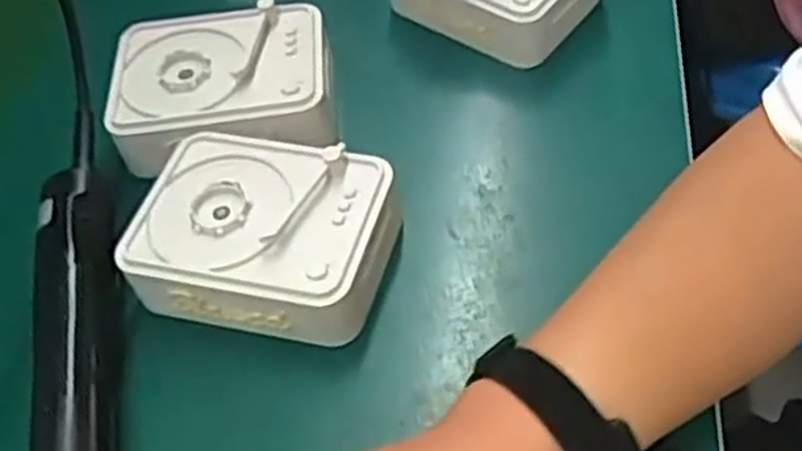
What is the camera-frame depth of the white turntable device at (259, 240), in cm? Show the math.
Opposite edges: (119, 238), (398, 238)
Real size across the line of sight ≈ 15.1 cm
Apparent size = 398 − 119 = 279 px
Focal length ≈ 890 px
Depth = focal length × real size / apparent size = 890 × 15.1 / 279 = 48.2 cm
